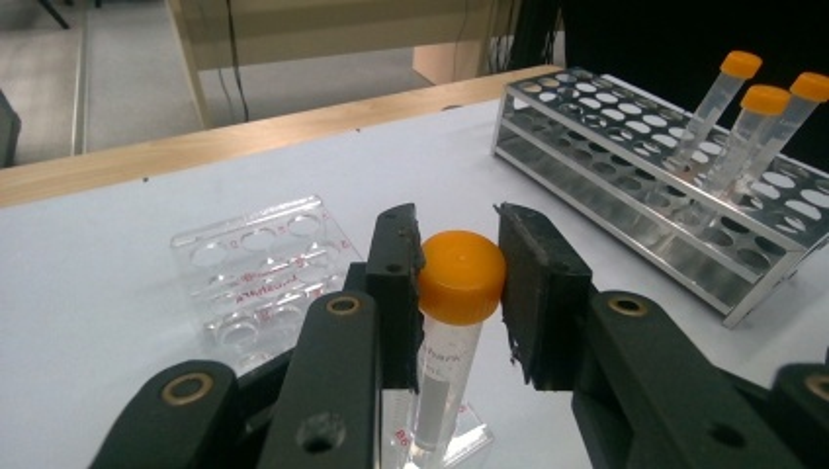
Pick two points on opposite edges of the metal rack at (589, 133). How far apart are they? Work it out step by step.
Physical size ≈ 24.0 cm
Opposite edges: (541, 76), (797, 265)
Apparent size = sqrt((797 - 541)^2 + (265 - 76)^2) = 318 px
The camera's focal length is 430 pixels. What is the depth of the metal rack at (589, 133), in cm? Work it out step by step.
Distance = focal length * physical size / apparent size = 430 * 24.0 / 318 = 32.5 cm
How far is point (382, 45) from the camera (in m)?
1.581
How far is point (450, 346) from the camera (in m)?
0.105
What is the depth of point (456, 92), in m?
0.570
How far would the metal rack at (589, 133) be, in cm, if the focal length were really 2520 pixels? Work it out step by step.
Distance = focal length * physical size / apparent size = 2520 * 24.0 / 318 = 190.2 cm
